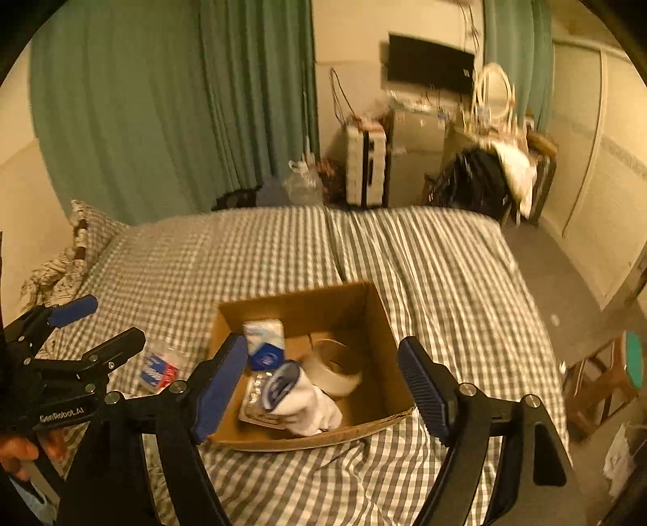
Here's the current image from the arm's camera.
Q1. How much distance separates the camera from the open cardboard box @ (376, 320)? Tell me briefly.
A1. I'd estimate 13.0 inches.

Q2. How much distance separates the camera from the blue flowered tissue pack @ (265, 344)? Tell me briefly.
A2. I'd estimate 13.2 inches.

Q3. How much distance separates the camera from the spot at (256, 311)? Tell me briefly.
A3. I'd estimate 13.2 inches.

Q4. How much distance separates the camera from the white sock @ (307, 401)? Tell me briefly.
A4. I'd estimate 9.3 inches.

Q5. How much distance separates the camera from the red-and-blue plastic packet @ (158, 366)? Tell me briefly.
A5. I'd estimate 12.5 inches.

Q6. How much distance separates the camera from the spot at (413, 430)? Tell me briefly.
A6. I'd estimate 10.8 inches.

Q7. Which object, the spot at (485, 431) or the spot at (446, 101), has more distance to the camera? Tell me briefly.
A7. The spot at (446, 101) is further away.

